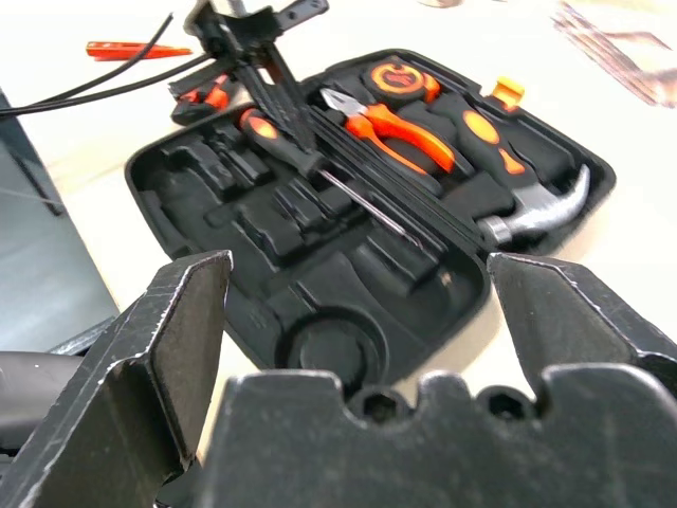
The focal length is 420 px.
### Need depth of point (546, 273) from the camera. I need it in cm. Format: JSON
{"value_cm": 7.8}

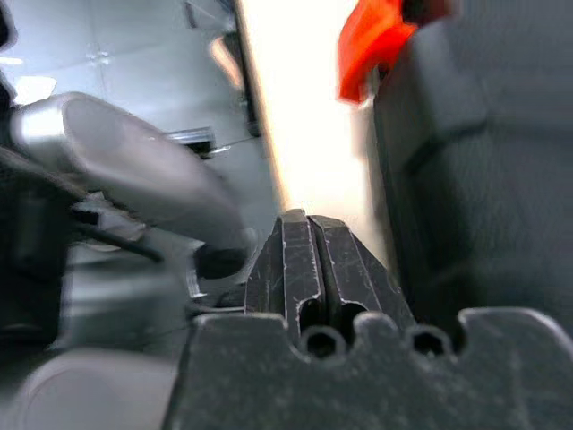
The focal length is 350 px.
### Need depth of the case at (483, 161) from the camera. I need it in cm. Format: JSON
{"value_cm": 9.9}

